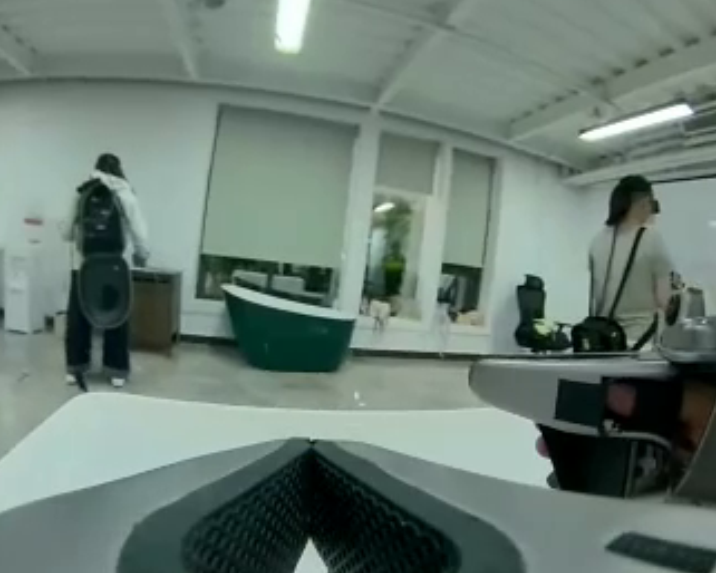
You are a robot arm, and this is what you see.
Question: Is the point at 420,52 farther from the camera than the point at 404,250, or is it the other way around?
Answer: The point at 404,250.

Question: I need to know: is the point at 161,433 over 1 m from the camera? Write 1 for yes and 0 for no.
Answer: 0

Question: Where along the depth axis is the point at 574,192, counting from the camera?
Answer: 4.51 m.

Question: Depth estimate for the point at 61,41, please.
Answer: 2.01 m.

